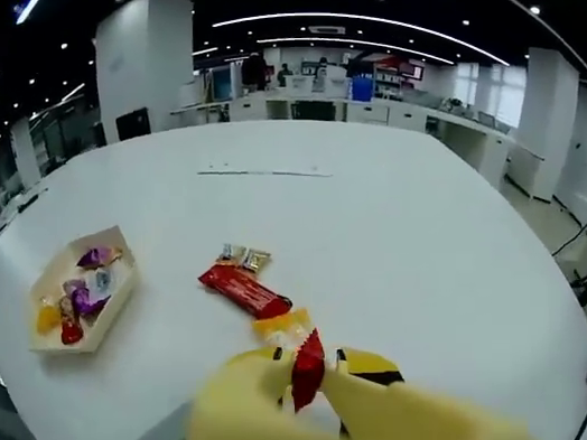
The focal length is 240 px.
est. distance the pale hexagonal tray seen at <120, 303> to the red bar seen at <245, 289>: 14 cm
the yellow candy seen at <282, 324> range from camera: 18 cm
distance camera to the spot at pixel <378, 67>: 445 cm
